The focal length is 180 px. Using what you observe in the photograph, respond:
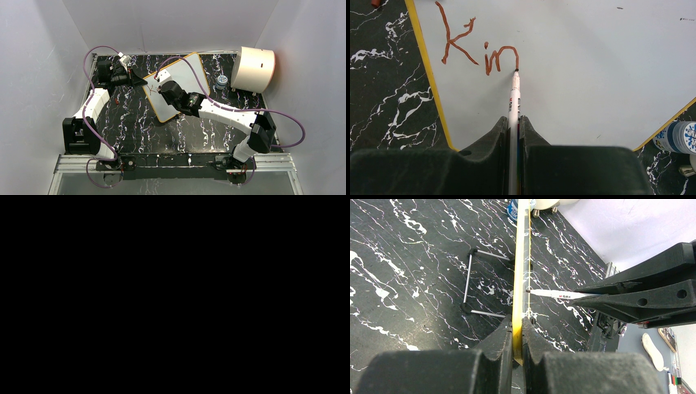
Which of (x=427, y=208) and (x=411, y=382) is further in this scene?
(x=427, y=208)

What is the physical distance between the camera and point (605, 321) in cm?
58.3

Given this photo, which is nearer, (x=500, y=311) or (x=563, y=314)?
(x=500, y=311)

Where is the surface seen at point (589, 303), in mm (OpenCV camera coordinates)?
(88, 7, 223)

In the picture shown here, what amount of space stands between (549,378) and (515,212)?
1.803ft

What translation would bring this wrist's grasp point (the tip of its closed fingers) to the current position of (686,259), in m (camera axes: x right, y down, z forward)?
(0.148, -0.052, 0.003)

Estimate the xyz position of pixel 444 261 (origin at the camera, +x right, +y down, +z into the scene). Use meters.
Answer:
(-0.158, -0.077, 0.365)

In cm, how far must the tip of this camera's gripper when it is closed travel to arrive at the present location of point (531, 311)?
29.7

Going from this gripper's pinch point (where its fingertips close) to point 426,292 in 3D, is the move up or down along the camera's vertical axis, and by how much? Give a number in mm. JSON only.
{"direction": "up", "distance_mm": 29}

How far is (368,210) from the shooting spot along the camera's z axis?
32.0 centimetres

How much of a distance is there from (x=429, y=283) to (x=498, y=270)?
166 millimetres

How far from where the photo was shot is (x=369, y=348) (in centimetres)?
25.2

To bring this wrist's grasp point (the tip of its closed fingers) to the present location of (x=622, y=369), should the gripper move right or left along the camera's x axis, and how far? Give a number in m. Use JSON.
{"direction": "right", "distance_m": 0.021}

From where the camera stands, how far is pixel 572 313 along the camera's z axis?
534 mm

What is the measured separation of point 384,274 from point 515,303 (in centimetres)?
28.7

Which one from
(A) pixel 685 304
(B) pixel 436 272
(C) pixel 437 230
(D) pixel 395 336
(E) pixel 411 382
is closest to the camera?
(E) pixel 411 382

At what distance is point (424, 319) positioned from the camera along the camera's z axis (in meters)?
0.306

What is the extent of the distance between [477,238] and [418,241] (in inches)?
5.32

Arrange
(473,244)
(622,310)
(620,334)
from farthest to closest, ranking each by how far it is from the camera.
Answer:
(620,334), (473,244), (622,310)

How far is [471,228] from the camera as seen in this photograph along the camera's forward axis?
435mm

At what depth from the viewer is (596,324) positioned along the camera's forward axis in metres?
0.573

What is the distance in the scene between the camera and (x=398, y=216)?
13.62 inches

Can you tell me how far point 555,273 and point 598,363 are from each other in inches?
21.29

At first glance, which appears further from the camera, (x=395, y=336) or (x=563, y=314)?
(x=563, y=314)

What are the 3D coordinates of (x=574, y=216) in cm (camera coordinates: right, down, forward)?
(23.1, -34.6, 73.9)

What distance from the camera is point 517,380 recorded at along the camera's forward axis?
0.358 metres

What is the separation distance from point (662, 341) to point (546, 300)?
720 millimetres
